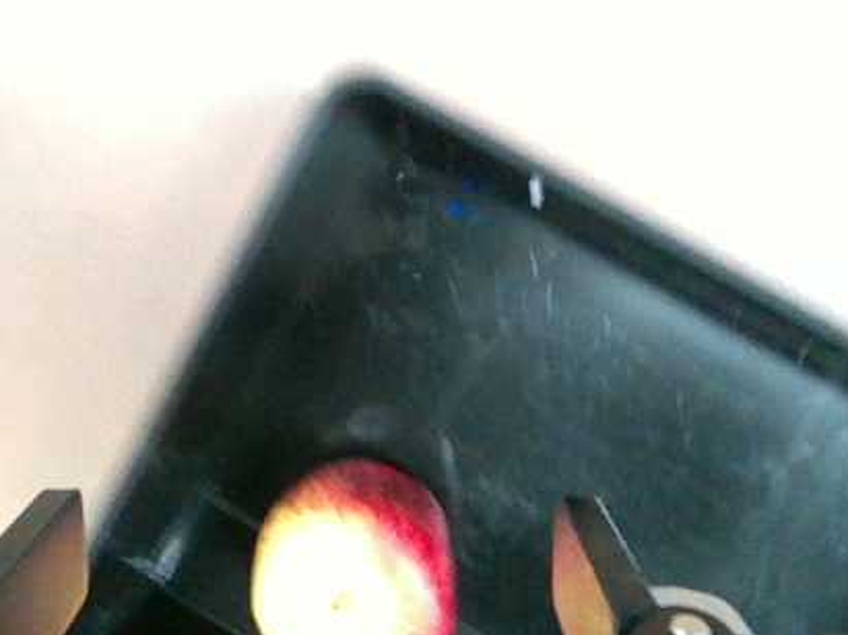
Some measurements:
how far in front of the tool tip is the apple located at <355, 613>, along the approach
Approx. 3.5 in.
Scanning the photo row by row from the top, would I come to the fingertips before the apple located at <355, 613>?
Yep.
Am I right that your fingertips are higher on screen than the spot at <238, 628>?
Yep.
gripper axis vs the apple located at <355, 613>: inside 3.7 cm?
nope
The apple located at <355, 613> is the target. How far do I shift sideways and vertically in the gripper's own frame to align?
Right by 0.2 in, then down by 2.7 in.
